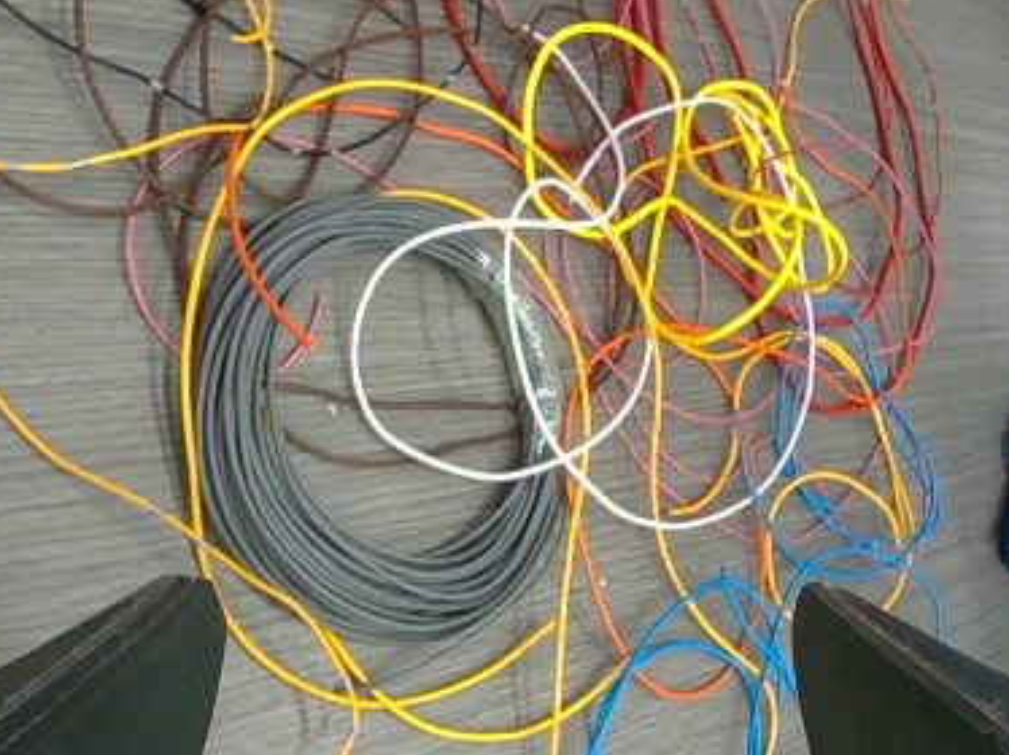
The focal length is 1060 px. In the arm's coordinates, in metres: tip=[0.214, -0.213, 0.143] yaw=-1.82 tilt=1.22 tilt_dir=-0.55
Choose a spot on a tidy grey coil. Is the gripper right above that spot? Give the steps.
Tidy grey coil: pixel (368, 589)
Spot straight below the gripper: (161, 661)
Offset right in the picture ~ 0.049 m
Offset up in the picture ~ 0.020 m
Picture right, in the arm's axes = (cos(yaw), sin(yaw)) = (cos(-1.82), sin(-1.82)) = (-0.247, -0.969)
Picture up, in the arm's axes = (-sin(yaw), cos(yaw)) = (0.969, -0.247)
Move = offset right * picture right + offset up * picture up = 0.049 * (-0.247, -0.969) + 0.020 * (0.969, -0.247) = (0.007, -0.052) m
New position = tip + move = (0.214, -0.213) + (0.007, -0.052) = (0.221, -0.265) m
Length of the move = sqrt(0.007**2 + (-0.052)**2) = 0.052 m
Lined up (within 0.02 m)? 0.052 >= 0.02, so no
